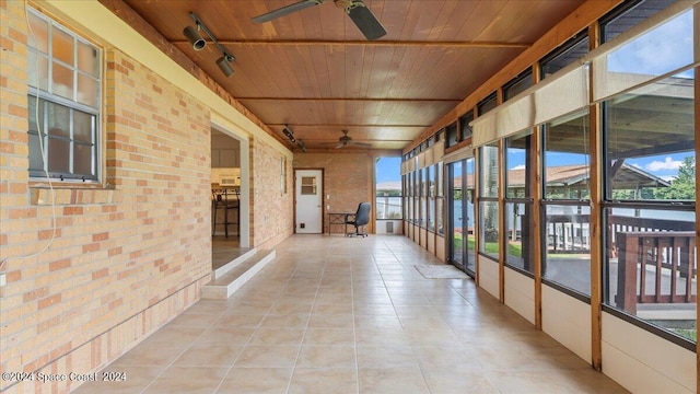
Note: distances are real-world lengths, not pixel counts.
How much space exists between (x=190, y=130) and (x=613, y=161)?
3723 mm

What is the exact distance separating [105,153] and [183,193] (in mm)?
1014

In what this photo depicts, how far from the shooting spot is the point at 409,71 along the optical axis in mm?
3752

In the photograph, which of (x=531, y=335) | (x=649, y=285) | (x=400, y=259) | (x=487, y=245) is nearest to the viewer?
(x=649, y=285)

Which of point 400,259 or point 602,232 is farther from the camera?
point 400,259

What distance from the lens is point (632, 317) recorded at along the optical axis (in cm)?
203

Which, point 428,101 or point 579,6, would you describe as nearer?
point 579,6

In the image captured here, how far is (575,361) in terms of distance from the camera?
95.1 inches

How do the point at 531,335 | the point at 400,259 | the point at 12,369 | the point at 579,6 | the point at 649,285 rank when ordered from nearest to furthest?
the point at 12,369, the point at 649,285, the point at 579,6, the point at 531,335, the point at 400,259

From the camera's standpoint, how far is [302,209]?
1057cm

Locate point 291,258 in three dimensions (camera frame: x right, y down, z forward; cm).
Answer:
(-111, 117, 629)

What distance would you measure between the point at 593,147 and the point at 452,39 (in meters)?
1.49

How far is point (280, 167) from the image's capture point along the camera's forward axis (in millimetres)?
8547

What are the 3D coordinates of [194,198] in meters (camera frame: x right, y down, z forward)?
(-1.68, 0.02, 3.59)

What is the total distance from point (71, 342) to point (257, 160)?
455 centimetres

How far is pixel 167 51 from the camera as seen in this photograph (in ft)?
9.91

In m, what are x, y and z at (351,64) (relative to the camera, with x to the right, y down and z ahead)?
(0.02, -1.41, 3.52)

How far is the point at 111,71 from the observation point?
7.83ft

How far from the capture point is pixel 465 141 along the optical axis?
15.8ft

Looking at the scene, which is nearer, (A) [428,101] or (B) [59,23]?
(B) [59,23]

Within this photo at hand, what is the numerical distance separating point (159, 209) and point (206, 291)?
1.29 m

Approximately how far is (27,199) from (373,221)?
29.7 feet

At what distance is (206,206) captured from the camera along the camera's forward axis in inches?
153
